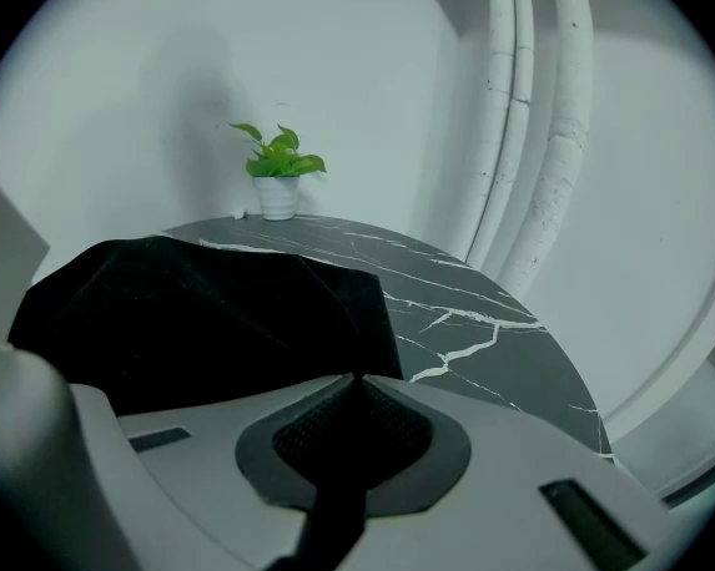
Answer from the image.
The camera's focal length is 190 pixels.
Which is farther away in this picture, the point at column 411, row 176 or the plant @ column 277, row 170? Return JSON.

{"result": "point at column 411, row 176"}

